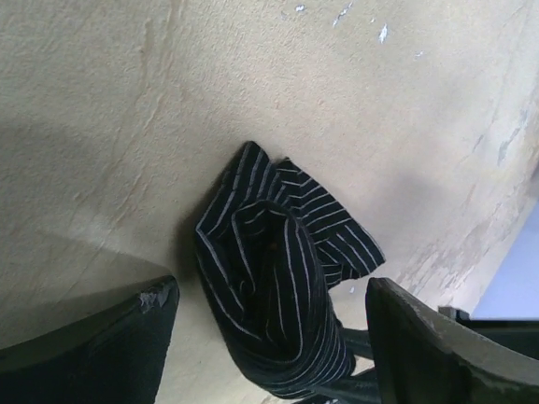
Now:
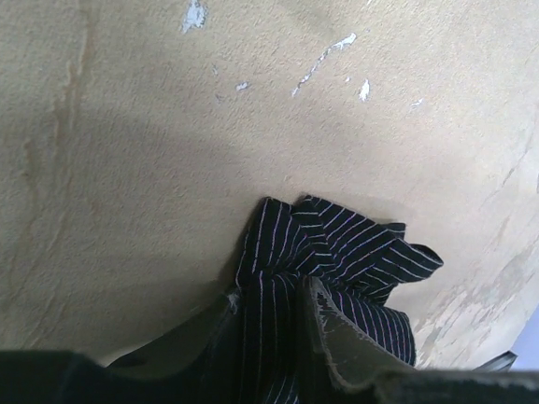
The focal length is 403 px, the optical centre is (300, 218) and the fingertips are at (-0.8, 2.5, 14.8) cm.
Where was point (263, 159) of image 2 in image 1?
[306, 79]
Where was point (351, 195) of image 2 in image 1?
[364, 131]
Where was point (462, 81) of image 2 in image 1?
[452, 42]
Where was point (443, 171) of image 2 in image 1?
[431, 124]
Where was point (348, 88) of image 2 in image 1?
[372, 28]
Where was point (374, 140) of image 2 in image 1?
[385, 82]
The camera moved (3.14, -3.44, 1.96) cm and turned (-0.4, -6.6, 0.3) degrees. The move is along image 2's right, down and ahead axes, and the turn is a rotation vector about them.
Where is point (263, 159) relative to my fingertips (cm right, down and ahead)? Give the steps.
Match in image 1: (306, 79)
Lens distortion: small
With the camera's turn undone = (306, 79) rotated by (0.4, 6.6, -0.3) degrees = (352, 75)
Parallax in x = 352 - 263 = 89 px
Pixels from centre = 352 - 300 = 52 px
Depth = (focal length · move right - pixels from centre · move ahead) / parallax = (403 · 3.14 - 52 · 1.96) / 89 = (1265.42 - 101.92) / 89 = 1163.5 / 89 = 13.1 cm
Right of the camera = (x - centre x) · depth / focal length = (263 - 300) · 13.1 / 403 = -1.2 cm
Down from the camera = (y - centre y) · depth / focal length = (159 - 218) · 13.1 / 403 = -1.9 cm
From the fingertips = (right, down, depth) - fingertips = (-1.2, -1.9, 13.1) - (-0.8, 2.5, 14.8) = (-0.4, -4.4, -1.7) cm
If I closed now, would that point be between the fingertips? no
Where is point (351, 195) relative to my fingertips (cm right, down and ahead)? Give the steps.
Match in image 1: (364, 131)
Lens distortion: small
With the camera's turn undone = (364, 131) rotated by (0.4, 6.6, -0.3) degrees = (412, 125)
Parallax in y = 125 - 195 = -70 px
Pixels from centre = 125 - 218 = -93 px
Depth = (focal length · move down - pixels from centre · move ahead) / parallax = (403 · (-3.44) - (-93) · 1.96) / (-70) = (-1386.32 - (-182.28)) / (-70) = -1204.04 / (-70) = 17.2 cm
Right of the camera = (x - centre x) · depth / focal length = (351 - 300) · 17.2 / 403 = 2.2 cm
Down from the camera = (y - centre y) · depth / focal length = (195 - 218) · 17.2 / 403 = -1.0 cm
From the fingertips = (right, down, depth) - fingertips = (2.2, -1.0, 17.2) - (-0.8, 2.5, 14.8) = (3.0, -3.5, 2.4) cm
If I closed now, would that point be between the fingertips? no
